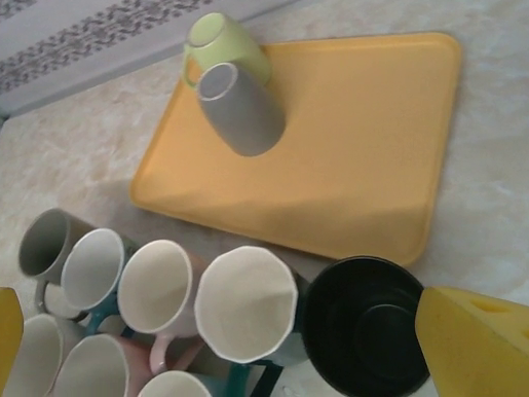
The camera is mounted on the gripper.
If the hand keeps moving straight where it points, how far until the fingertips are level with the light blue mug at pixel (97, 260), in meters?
0.285

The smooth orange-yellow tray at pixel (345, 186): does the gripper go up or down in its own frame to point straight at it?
down

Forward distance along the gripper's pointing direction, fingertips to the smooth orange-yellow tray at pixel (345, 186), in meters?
0.293

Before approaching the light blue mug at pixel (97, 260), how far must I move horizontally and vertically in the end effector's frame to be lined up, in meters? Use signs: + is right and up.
[-0.133, -0.229]

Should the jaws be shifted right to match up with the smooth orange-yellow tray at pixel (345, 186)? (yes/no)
yes

